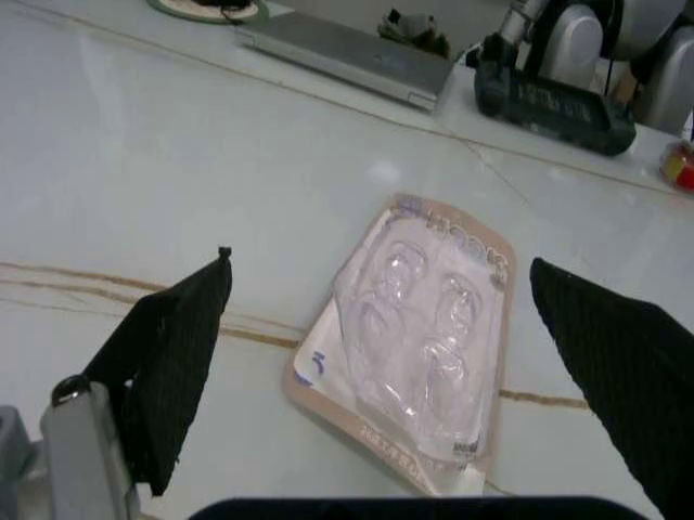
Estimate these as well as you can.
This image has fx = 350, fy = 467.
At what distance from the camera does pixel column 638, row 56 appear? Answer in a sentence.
That's 69.6 cm.
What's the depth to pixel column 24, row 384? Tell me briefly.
16.4 cm.
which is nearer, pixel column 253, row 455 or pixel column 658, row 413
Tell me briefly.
Closer: pixel column 658, row 413
